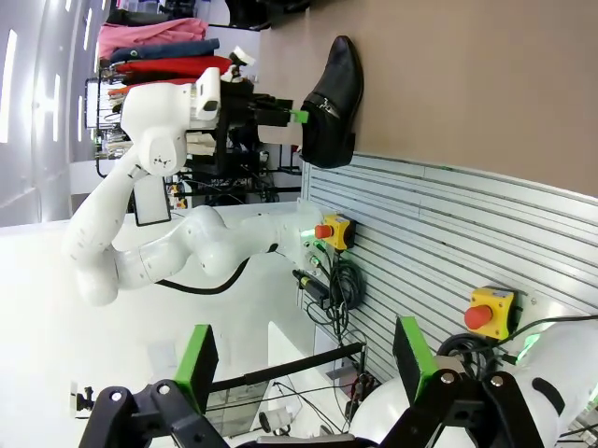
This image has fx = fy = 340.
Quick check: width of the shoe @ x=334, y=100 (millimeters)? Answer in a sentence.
For the shoe @ x=334, y=100, the width is 104 mm.
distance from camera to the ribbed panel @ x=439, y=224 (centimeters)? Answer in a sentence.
The depth of the ribbed panel @ x=439, y=224 is 66.2 cm.
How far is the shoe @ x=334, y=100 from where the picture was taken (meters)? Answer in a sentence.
Seen from the camera, the shoe @ x=334, y=100 lies at a depth of 0.608 m.
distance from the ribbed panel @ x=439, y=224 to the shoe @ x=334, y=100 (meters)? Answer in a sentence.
Measured point to point, the ribbed panel @ x=439, y=224 and the shoe @ x=334, y=100 are 0.327 m apart.
